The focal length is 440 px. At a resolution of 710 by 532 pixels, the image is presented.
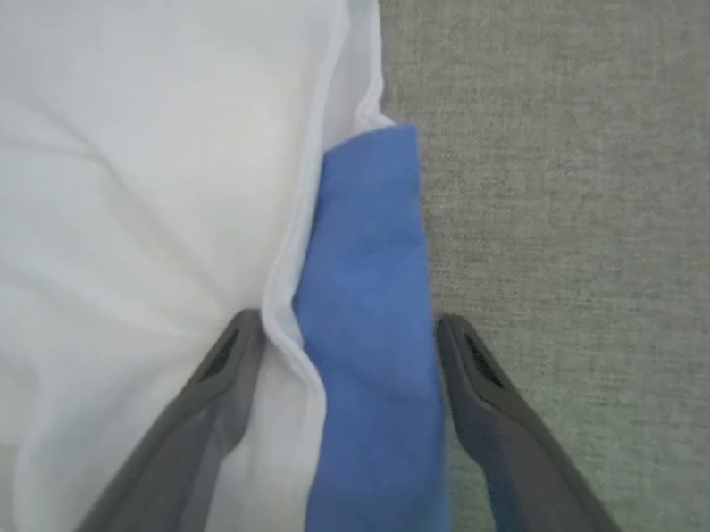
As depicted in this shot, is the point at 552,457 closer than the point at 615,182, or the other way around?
the point at 552,457

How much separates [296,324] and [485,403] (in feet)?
0.139

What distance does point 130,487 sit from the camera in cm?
6.0

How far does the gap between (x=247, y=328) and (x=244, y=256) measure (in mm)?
19

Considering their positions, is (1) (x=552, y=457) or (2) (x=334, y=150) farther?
(2) (x=334, y=150)

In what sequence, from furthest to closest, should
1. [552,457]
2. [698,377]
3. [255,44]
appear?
[255,44] > [698,377] > [552,457]

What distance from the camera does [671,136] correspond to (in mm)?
100

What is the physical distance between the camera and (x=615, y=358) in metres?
0.095

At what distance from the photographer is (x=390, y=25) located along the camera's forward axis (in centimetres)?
11.2

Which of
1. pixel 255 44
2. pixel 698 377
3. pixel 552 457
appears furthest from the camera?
pixel 255 44

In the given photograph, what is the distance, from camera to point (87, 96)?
4.60 inches

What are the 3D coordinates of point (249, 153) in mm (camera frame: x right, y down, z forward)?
(-26, -28, 111)

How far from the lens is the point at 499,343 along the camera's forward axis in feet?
0.322

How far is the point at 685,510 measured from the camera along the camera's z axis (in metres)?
0.090

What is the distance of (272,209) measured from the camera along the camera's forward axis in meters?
0.107

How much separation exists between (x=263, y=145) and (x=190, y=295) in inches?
1.65

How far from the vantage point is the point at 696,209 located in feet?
0.319

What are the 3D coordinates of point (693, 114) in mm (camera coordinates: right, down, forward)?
(75, -33, 100)

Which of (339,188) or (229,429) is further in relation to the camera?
(339,188)

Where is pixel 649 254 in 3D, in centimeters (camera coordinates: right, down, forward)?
(6.3, -0.2, 9.7)

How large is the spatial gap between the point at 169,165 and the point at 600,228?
4.08 inches

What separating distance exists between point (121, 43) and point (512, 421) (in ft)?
0.434

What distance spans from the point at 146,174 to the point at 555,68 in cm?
10.3
